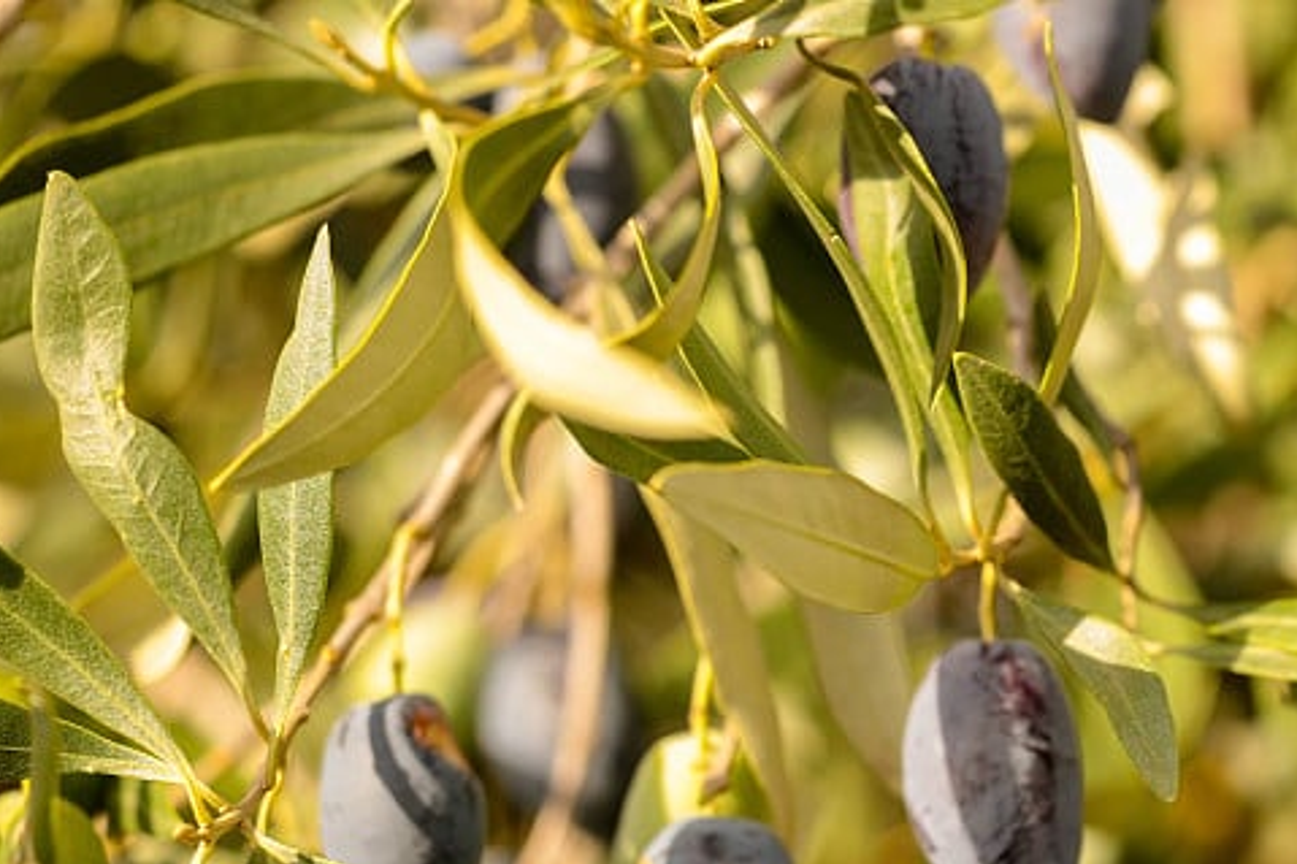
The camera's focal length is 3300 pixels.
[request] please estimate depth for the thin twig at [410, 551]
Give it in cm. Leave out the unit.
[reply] 30.2
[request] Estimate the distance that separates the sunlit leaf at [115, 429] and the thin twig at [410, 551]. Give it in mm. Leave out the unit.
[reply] 37
